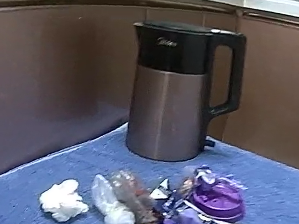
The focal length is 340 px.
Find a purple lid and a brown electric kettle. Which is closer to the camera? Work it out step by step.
Purple lid: at (218, 201), depth: about 47.1 cm
Brown electric kettle: at (173, 99), depth: about 57.1 cm
Comparison: 47.1 < 57.1
Closer to the camera: purple lid
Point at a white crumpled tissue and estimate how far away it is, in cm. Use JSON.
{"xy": [63, 201], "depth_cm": 41.9}
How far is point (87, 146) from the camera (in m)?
0.626
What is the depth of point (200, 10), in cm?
90.9
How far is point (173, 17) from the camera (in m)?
0.807
